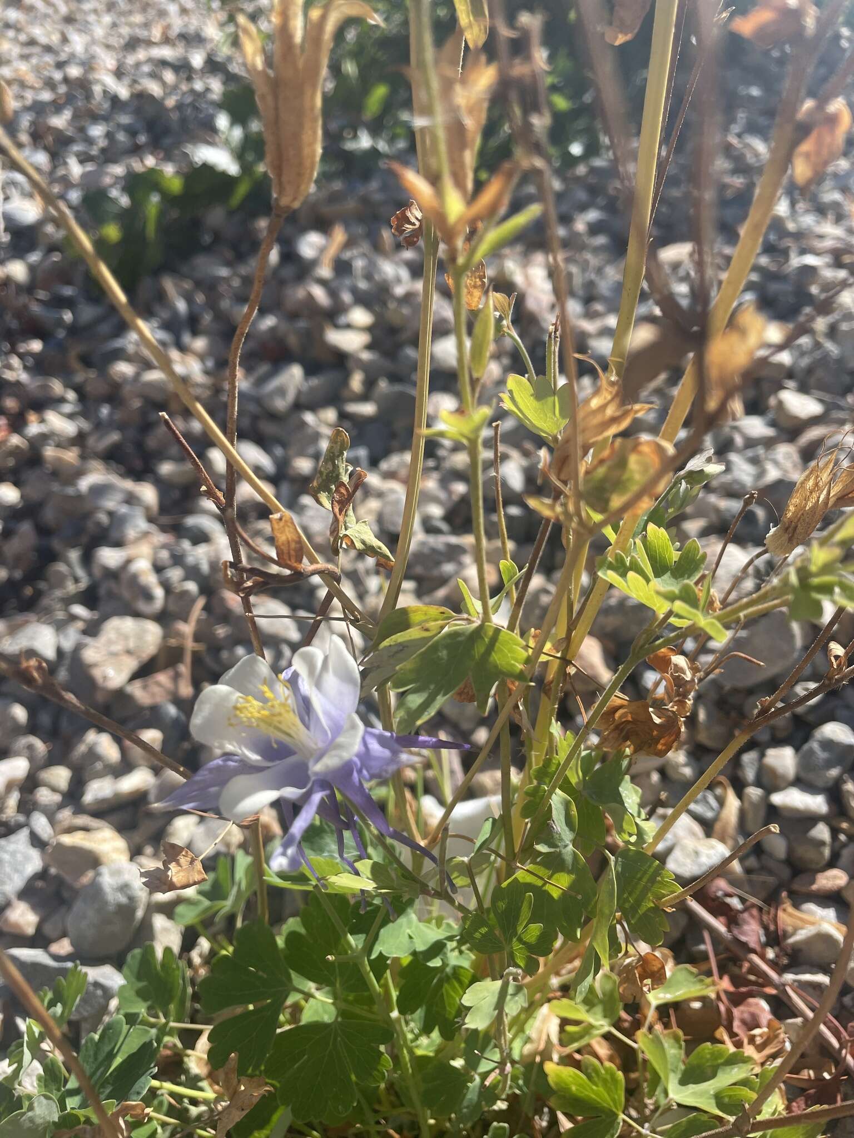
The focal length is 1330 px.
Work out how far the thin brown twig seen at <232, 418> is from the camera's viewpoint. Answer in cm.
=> 31.8 centimeters
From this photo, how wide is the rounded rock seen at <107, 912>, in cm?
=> 2.5 centimeters
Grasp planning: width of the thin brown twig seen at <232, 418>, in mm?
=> 2 millimeters
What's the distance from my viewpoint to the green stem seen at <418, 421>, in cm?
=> 31.6 centimeters
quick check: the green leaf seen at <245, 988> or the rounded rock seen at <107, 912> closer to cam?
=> The green leaf
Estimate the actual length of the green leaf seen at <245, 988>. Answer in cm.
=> 4.2 centimeters
